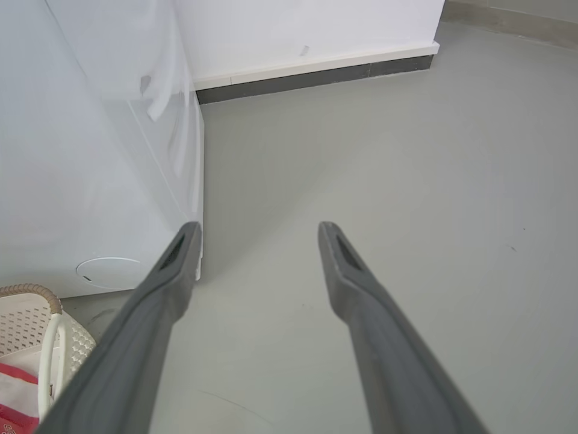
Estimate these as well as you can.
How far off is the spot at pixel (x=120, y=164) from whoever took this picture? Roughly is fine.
around 26 centimeters
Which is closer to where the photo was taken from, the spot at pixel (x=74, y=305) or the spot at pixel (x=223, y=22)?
the spot at pixel (x=74, y=305)
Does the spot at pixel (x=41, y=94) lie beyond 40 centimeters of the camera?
no
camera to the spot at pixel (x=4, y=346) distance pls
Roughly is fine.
around 40 centimeters
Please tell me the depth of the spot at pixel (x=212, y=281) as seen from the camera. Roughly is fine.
around 51 centimeters
